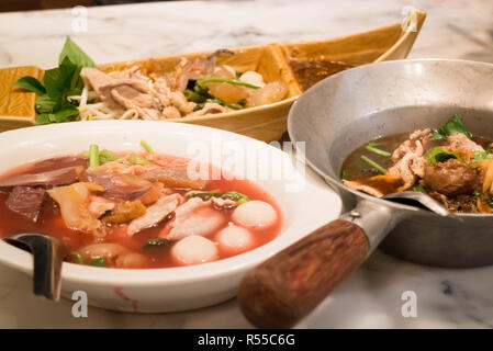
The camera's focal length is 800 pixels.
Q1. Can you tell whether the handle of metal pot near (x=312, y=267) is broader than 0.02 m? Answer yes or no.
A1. Yes.

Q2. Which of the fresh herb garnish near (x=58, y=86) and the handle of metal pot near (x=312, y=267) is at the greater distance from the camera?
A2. The fresh herb garnish.

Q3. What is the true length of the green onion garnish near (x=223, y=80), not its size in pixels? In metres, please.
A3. 0.069 m.

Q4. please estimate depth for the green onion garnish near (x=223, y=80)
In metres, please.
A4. 0.868 m.

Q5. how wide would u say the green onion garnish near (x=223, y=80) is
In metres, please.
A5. 0.005 m.

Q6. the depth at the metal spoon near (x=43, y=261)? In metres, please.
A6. 0.574 m.

